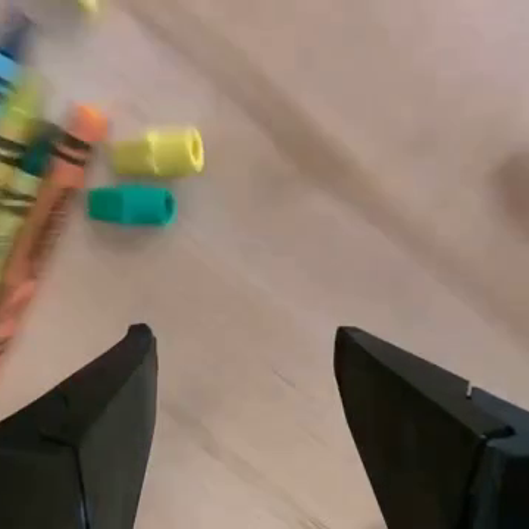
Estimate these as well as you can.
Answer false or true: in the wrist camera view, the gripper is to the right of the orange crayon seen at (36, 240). true
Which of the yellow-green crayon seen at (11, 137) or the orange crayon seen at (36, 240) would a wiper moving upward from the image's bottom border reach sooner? the orange crayon
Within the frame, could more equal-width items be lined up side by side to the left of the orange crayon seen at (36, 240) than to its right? no
